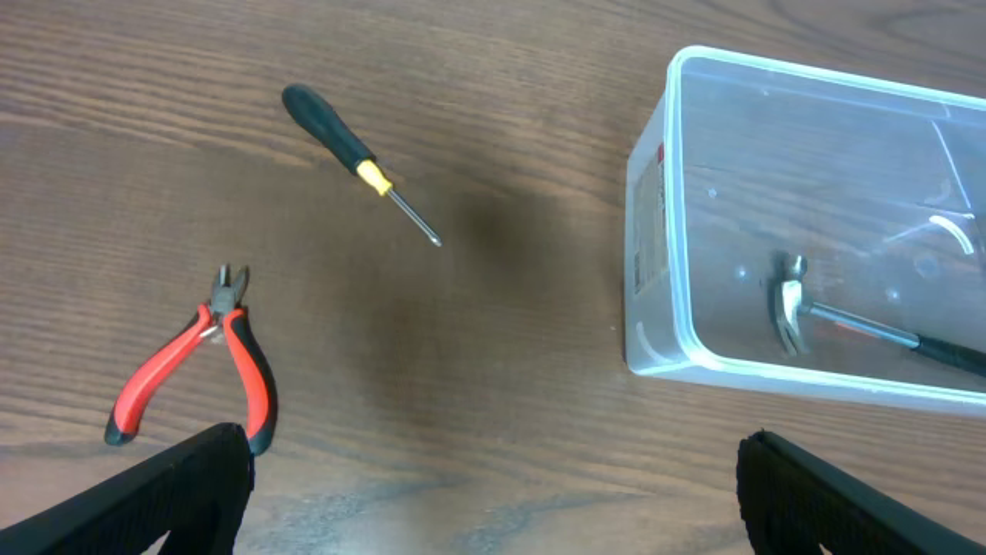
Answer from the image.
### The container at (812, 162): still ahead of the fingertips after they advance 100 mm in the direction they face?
yes

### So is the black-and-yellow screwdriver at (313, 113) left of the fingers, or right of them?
left

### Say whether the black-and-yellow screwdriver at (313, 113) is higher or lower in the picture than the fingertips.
higher

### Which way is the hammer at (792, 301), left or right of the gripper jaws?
right

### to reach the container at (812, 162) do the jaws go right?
yes

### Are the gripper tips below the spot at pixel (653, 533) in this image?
no

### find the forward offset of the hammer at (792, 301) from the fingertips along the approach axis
approximately 22.9 cm

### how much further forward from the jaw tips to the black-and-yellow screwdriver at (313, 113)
approximately 28.0 cm

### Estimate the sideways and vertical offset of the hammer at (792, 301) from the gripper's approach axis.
right 20.3 cm, down 9.2 cm

